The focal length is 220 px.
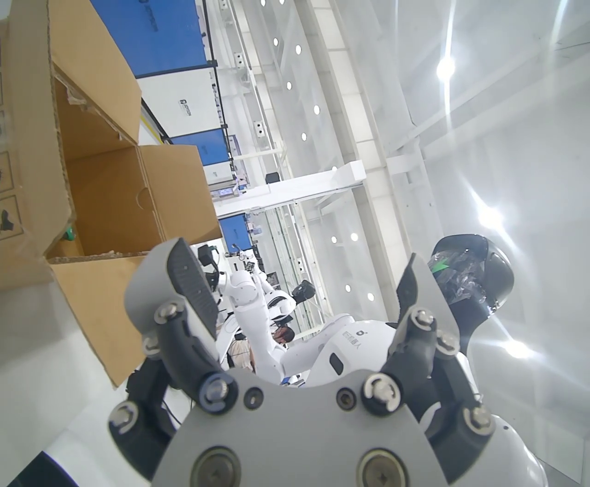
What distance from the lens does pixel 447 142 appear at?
13.592 feet

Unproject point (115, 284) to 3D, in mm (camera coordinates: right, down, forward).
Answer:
(-212, 47, 241)

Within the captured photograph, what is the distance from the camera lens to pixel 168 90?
8.921 ft

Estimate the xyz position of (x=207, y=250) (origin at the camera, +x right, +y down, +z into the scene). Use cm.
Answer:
(-26.9, 2.1, 62.8)

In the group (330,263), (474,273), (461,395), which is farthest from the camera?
(330,263)

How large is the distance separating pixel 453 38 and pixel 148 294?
546.8cm

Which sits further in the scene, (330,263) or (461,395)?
(330,263)

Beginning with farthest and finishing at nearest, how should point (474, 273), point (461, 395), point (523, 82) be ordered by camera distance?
point (523, 82) > point (474, 273) > point (461, 395)

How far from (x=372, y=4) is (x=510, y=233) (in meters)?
5.399

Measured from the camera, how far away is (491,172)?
3651 millimetres

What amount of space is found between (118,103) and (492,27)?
506.2cm

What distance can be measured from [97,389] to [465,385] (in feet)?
1.806

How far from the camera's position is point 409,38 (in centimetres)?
392.5

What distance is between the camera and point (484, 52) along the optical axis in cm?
308.1

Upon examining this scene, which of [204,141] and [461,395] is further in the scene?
[204,141]

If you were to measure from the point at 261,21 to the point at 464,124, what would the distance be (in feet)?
21.732

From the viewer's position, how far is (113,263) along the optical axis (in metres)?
0.254

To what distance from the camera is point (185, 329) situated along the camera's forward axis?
0.251 feet

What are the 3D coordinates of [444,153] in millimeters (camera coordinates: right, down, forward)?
(2822, -1781, 4257)

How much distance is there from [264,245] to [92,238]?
295.50 inches

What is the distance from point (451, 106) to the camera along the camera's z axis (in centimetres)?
378.2

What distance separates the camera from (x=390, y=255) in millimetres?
5529
